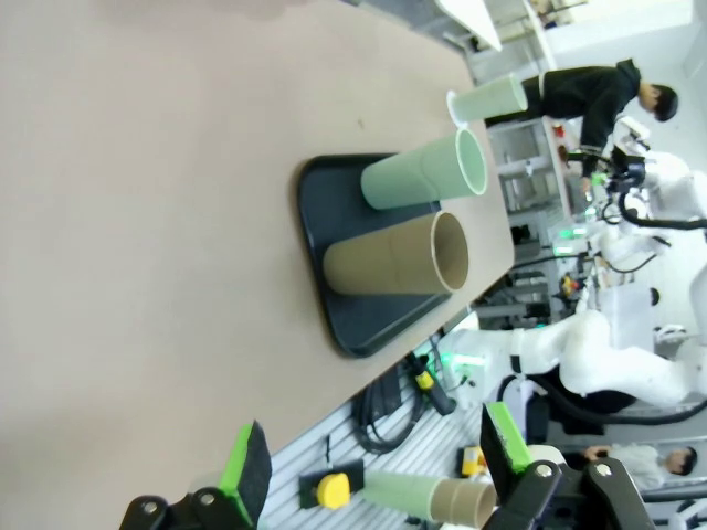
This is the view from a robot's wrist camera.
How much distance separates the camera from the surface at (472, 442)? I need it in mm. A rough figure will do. 1057 mm
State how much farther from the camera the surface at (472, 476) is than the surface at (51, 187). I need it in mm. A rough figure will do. 703 mm
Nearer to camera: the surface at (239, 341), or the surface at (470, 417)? the surface at (239, 341)
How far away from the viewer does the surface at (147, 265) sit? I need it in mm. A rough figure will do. 323 mm
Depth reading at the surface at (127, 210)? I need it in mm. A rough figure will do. 312 mm
